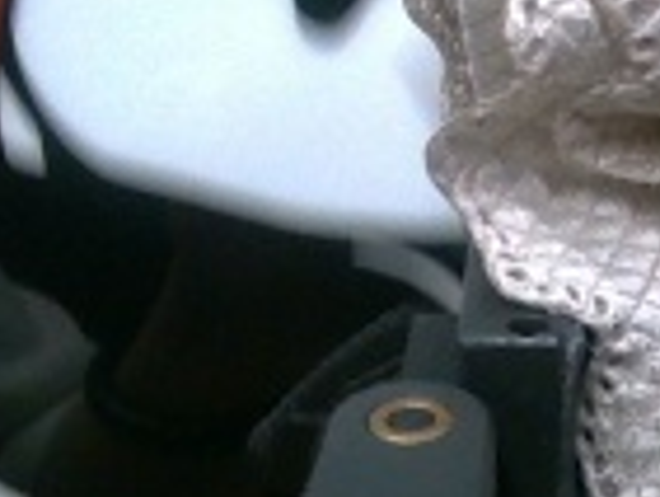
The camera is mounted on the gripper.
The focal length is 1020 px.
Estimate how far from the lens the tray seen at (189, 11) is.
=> Around 11.1 centimetres
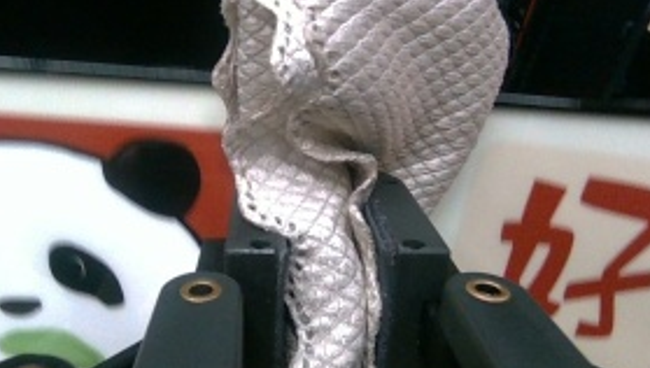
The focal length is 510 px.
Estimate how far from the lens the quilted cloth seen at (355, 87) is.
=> Around 8.1 centimetres
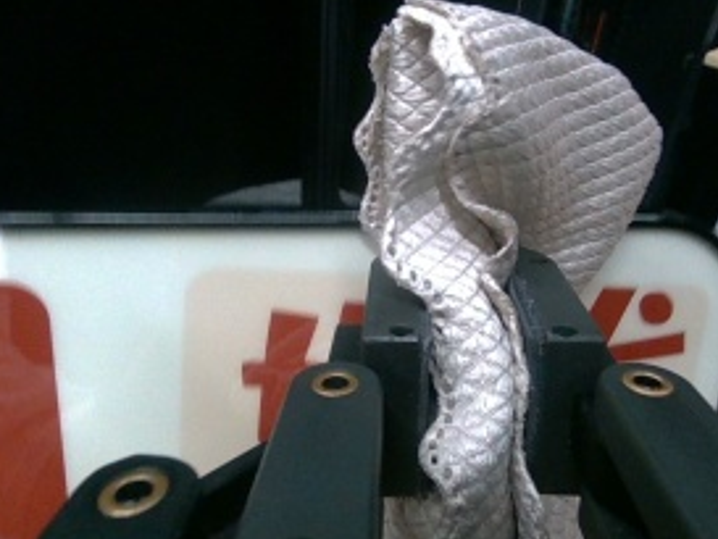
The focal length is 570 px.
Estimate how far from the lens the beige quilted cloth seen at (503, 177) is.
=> Around 8.9 centimetres
